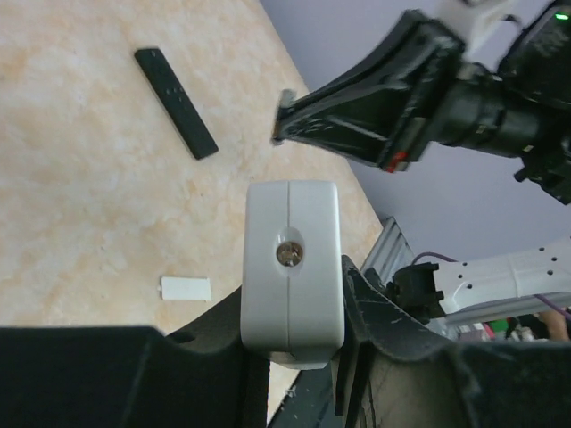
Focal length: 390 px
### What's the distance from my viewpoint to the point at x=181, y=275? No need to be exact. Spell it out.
forty-two centimetres

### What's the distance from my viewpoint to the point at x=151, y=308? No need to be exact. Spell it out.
thirty-nine centimetres

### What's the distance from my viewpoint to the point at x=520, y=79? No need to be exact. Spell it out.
twenty-seven centimetres

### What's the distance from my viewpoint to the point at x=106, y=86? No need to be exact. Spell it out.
forty-four centimetres

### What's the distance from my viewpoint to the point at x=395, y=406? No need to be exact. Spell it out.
six centimetres

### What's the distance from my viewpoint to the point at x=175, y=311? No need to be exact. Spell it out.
forty centimetres

